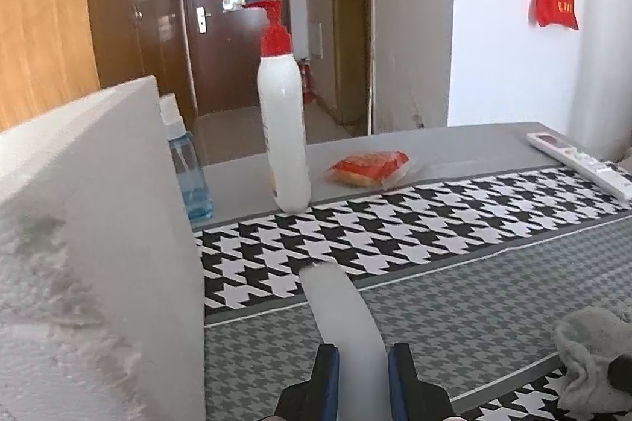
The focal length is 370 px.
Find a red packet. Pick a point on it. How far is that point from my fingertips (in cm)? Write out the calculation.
Where the fingertips would meet: pixel (361, 355), depth: about 13.1 cm
Red packet: pixel (369, 167), depth: about 35.9 cm
Ahead = object depth - fingertip depth = 35.9 - 13.1 = 22.8 cm
Right of the fingertips: about 0.7 cm
Down from the fingertips: about -12.4 cm
Straight-line distance = sqrt(ahead^2 + right^2 + down^2) = sqrt(22.8^2 + 0.7^2 + (-12.4)^2) = 26.0 cm
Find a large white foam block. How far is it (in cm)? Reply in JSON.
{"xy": [57, 274], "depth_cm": 7.3}
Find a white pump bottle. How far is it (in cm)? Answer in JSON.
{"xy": [284, 128], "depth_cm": 28.5}
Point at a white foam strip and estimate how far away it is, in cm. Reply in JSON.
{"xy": [344, 321], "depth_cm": 13.6}
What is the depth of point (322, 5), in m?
2.395
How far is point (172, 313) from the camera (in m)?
0.164
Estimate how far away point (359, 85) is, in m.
2.499
